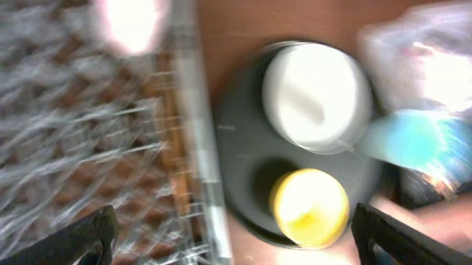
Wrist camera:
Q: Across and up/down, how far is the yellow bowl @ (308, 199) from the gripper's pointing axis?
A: 127 millimeters to the right, 220 millimeters down
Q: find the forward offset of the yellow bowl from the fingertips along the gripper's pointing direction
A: 256 millimeters
